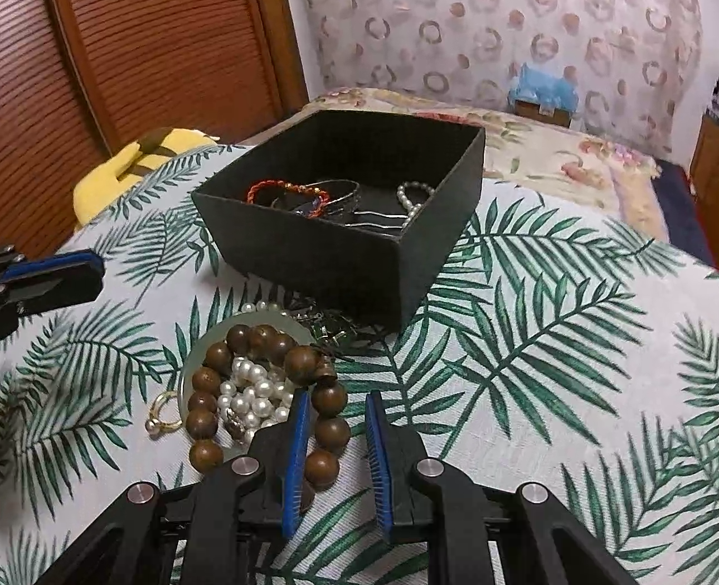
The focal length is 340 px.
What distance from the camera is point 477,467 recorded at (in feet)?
0.376

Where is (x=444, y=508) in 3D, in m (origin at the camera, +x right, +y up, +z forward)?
(0.019, -0.046, 0.062)

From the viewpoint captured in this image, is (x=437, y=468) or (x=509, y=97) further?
(x=509, y=97)

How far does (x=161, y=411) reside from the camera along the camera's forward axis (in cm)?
14.4

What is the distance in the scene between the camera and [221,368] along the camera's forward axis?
14.5 centimetres

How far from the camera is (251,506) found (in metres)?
0.064

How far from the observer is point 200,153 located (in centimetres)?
36.9

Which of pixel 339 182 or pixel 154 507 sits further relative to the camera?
pixel 339 182

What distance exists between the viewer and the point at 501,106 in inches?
64.51

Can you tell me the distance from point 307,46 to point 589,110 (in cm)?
173.9

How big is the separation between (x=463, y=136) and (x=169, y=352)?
21.7cm

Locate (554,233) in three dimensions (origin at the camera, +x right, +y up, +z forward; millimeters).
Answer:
(128, 40, 197)

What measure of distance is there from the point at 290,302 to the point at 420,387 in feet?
0.273

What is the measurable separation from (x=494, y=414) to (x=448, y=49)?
204.9cm

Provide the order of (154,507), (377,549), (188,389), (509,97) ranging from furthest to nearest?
(509,97) → (188,389) → (377,549) → (154,507)

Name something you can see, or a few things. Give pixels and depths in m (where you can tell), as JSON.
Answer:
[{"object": "gold ring", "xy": [161, 415]}, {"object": "palm-leaf cloth", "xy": [534, 364], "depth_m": 0.141}, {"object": "red cord bracelet", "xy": [283, 189]}, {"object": "black open box", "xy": [339, 270], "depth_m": 0.148}, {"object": "brown wooden bead bracelet", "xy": [261, 387]}, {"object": "wooden sliding door", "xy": [88, 52]}]

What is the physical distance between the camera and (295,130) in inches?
8.78

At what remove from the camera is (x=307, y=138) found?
0.237m
